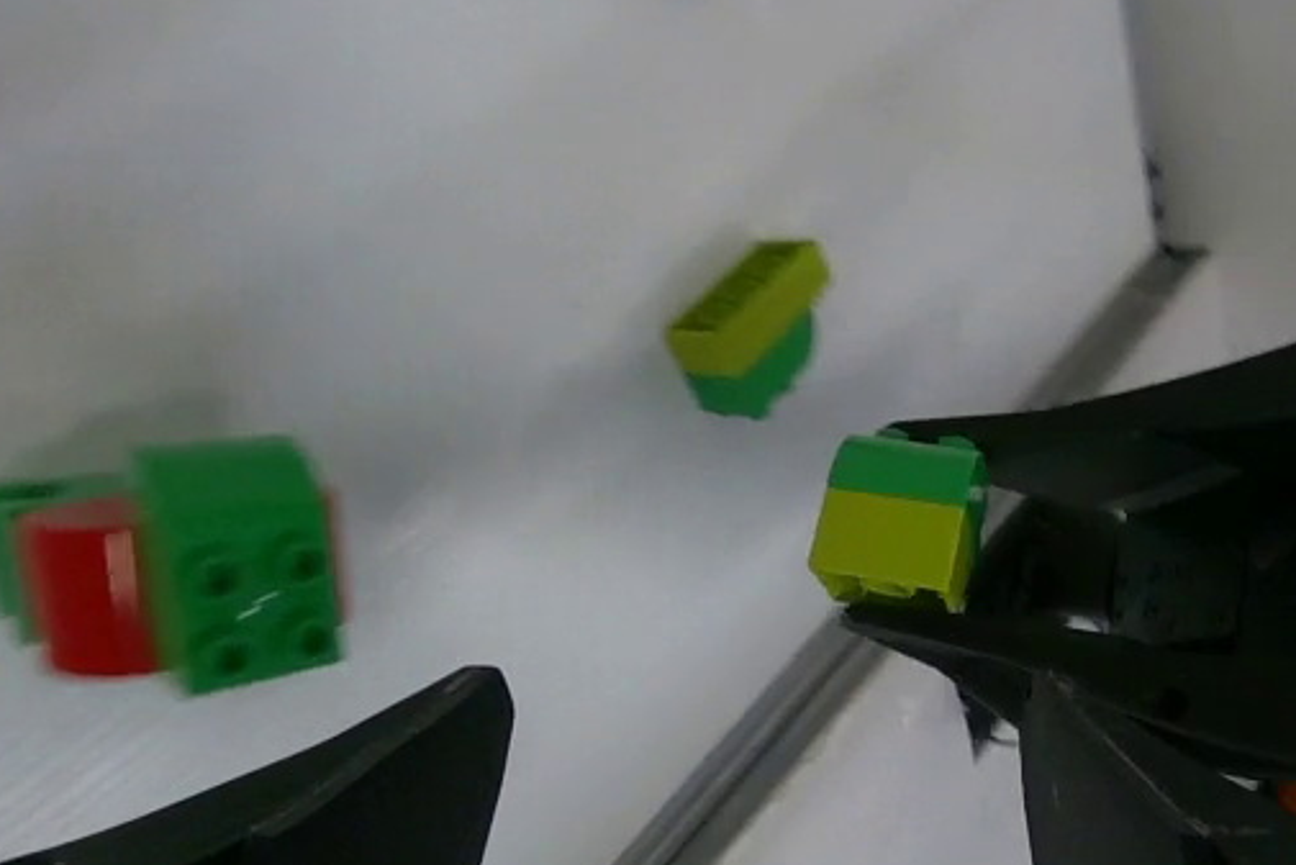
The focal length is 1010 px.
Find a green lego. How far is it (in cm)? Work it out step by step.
Position in the image: (239, 550)
Edge pixels: (224, 440), (256, 682)
Apparent size = √((256 − 224)² + (682 − 440)²) = 244 px
True size ≈ 5.0 cm
Distance = focal length × true size / apparent size = 1010 × 5.0 / 244 = 20.7 cm
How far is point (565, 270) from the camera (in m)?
0.346
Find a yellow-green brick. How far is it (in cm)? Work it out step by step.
Position in the image: (884, 548)
Edge pixels: (886, 597), (901, 498)
Apparent size = √((901 − 886)² + (597 − 498)²) = 100 px
True size ≈ 2.3 cm
Distance = focal length × true size / apparent size = 1010 × 2.3 / 100 = 23.2 cm
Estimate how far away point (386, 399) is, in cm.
30.9
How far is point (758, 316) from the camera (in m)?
0.373
